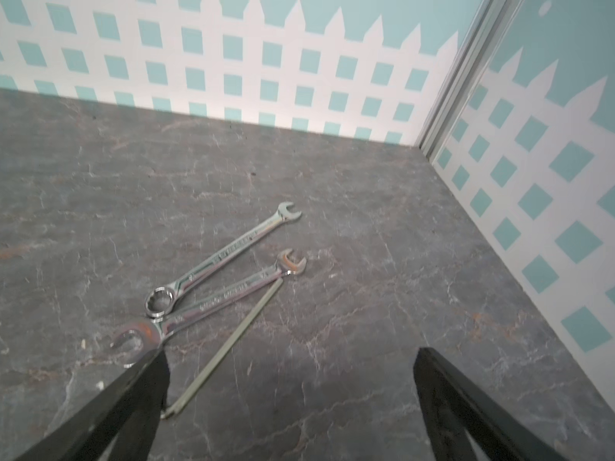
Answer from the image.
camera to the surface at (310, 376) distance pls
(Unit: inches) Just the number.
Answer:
6.9
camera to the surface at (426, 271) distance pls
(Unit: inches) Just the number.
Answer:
10.3
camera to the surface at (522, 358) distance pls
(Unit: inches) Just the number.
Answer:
8.6
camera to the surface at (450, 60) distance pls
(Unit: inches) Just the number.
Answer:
16.5
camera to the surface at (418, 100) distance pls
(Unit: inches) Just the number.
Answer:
17.9
